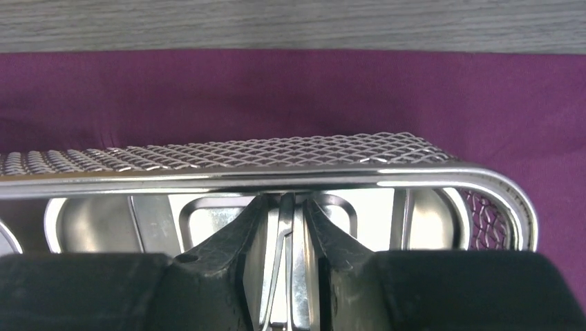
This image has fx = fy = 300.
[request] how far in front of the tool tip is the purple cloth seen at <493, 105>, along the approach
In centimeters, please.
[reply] 3.1 cm
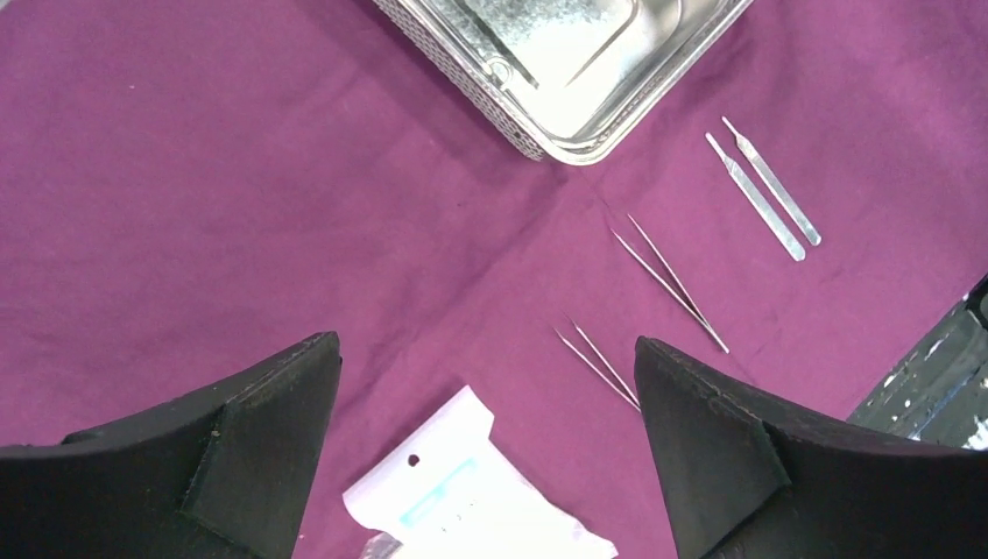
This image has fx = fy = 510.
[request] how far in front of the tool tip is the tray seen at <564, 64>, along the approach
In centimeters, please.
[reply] 24.1 cm
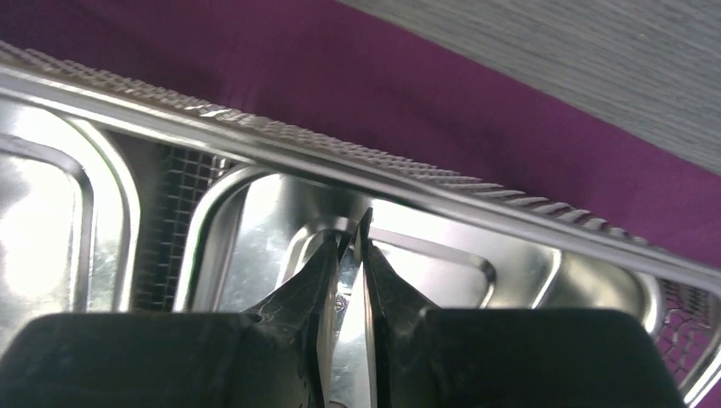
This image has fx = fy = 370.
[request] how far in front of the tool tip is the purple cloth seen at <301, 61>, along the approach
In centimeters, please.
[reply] 4.3 cm
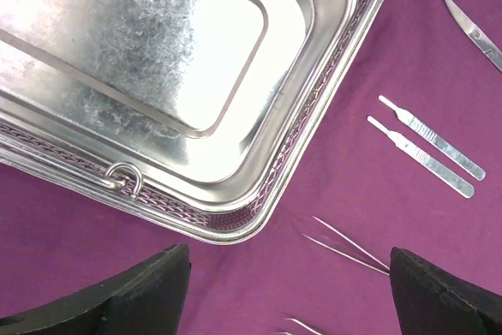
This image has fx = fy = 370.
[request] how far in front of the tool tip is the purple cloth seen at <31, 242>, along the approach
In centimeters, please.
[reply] 4.9 cm
